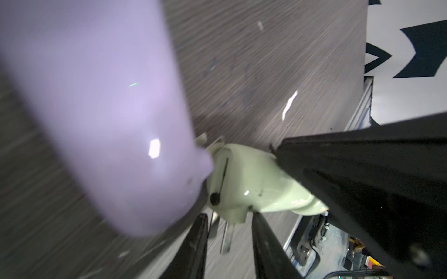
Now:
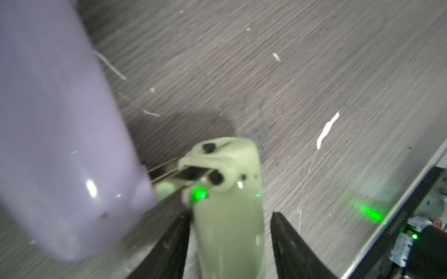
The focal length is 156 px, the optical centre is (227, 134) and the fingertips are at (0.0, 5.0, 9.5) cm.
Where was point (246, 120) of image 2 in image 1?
[234, 80]
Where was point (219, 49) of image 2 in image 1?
out of view
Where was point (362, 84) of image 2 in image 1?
[311, 71]
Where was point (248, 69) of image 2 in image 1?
[239, 29]
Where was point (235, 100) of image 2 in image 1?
[225, 56]
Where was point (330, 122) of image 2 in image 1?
[291, 98]
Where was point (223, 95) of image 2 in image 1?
[215, 49]
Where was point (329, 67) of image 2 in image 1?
[294, 50]
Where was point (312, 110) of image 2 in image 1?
[281, 85]
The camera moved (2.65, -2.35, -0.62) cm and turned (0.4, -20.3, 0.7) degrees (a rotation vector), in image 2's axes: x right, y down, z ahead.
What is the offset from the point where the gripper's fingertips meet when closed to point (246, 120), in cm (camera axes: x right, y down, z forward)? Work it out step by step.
Same point in image 1: (234, 80)
Lens distortion: small
Without the rotation = (234, 80) rotated by (-0.4, 20.3, -0.7) degrees = (292, 76)
Disparity in x = 292 − 246 = 46 px
Pixels from centre = 292 − 227 = 65 px
Depth = (focal length × move right − pixels from centre × move ahead) ÷ disparity = (156 × 2.65 − 65 × (-0.62)) ÷ 46 = (413.4 − (-40.3)) ÷ 46 = 453.7 ÷ 46 = 9.9 cm
Right of the camera = (x − centre x) × depth ÷ focal length = (246 − 227) × 9.9 ÷ 156 = 1.2 cm
Down from the camera = (y − centre y) × depth ÷ focal length = (120 − 134) × 9.9 ÷ 156 = -0.9 cm
Offset = (right, down, depth) − fingertips = (1.2, -0.9, 9.9) − (0.0, 5.0, 9.5) = (1.2, -5.9, 0.4) cm
Between the fingers? no
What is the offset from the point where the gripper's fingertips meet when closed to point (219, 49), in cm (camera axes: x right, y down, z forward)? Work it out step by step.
Same point in image 1: out of view, so can't triangulate
Depth ≈ 8.7 cm
Right of the camera ≈ -0.5 cm
Down from the camera ≈ -4.4 cm
Offset = (right, down, depth) − fingertips = (-0.5, -4.4, 8.7) − (0.0, 5.0, 9.5) = (-0.5, -9.4, -0.8) cm
Between the fingers? no
